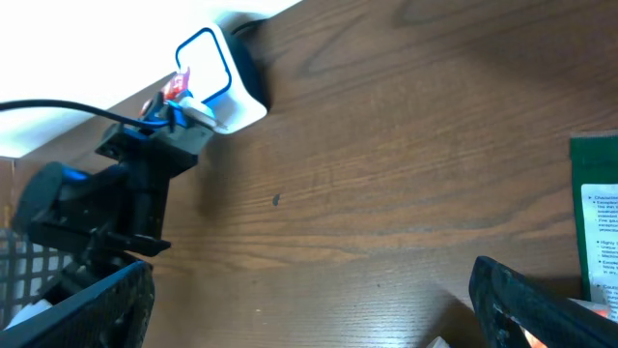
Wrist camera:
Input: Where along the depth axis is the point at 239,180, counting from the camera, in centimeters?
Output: 44.9 centimeters
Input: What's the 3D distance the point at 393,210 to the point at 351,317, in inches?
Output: 5.0 inches
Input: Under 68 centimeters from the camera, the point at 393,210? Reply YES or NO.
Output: YES
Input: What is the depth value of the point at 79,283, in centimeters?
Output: 30.0 centimeters
